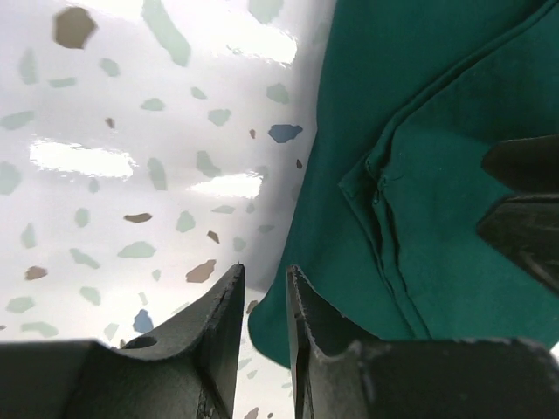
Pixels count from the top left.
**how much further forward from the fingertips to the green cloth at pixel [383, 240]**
About 2.6 centimetres

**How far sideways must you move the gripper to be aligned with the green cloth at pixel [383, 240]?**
Right 5.9 centimetres

